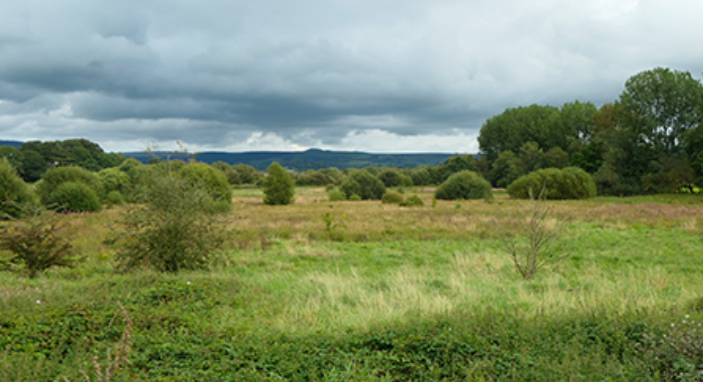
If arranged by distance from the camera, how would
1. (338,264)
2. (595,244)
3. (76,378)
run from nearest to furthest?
(76,378), (338,264), (595,244)

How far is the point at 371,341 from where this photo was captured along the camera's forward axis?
5.98 meters

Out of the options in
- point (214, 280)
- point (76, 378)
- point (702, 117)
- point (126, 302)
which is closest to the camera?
point (76, 378)

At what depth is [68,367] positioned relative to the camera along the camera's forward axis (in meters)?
5.08

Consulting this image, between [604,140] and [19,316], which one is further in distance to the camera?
[604,140]

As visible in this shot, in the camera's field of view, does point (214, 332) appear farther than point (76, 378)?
Yes

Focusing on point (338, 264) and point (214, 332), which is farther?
point (338, 264)

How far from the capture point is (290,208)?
144 ft

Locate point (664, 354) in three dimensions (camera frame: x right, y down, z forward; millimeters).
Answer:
(3639, 1903, 4928)

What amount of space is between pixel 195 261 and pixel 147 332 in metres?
6.08

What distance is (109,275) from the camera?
11.2 meters

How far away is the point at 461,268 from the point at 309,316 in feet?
21.5

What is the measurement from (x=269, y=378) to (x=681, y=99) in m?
65.3

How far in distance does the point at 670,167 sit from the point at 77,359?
6003 centimetres

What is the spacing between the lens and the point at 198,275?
10.6 meters

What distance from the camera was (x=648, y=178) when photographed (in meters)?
51.2

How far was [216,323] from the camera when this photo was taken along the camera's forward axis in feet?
23.1

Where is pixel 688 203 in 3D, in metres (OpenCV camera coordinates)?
(28.90, 1.09, 36.82)

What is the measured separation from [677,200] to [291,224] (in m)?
37.2

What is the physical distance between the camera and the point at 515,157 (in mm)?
76051

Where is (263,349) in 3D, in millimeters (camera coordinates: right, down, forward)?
(-1085, 1983, 5619)

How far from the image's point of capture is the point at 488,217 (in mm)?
26967

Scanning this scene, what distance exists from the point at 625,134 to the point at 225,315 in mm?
62648
